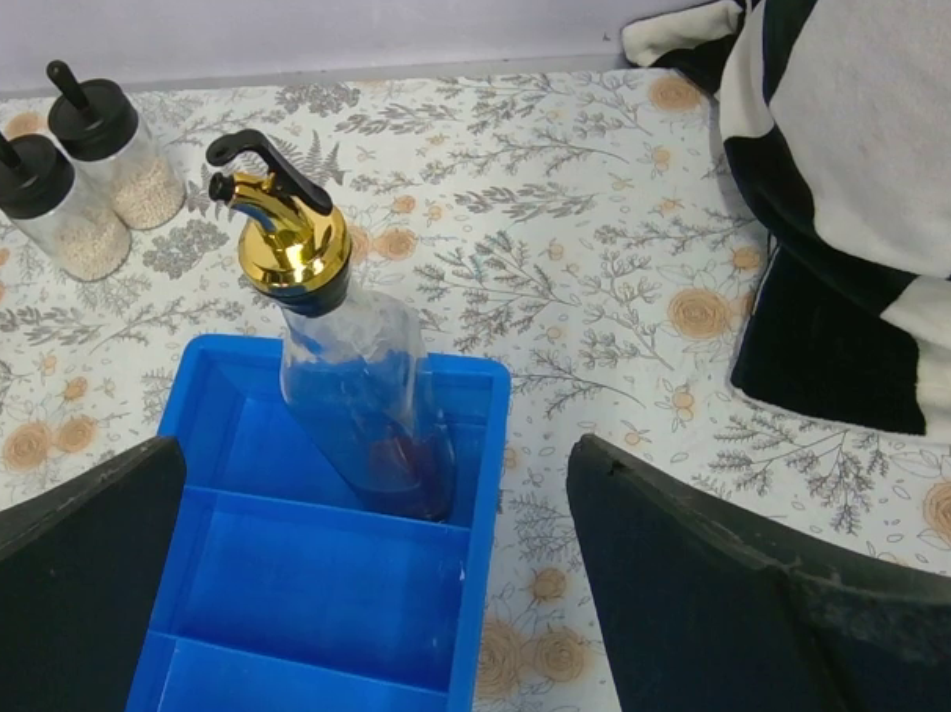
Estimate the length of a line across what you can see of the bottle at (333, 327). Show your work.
True span: about 5.0 cm
Edges: (283, 346), (402, 303)
Span in the image = sqrt((402 - 283)^2 + (346 - 303)^2) = 127 px
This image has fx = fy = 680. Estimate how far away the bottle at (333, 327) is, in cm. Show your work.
Distance = focal length * true span / span in the image = 680 * 5.0 / 127 = 26.8 cm
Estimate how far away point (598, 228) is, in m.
0.500
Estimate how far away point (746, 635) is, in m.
0.077
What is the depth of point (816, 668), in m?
0.064
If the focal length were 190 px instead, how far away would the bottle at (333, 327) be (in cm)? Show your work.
Distance = focal length * true span / span in the image = 190 * 5.0 / 127 = 7.5 cm
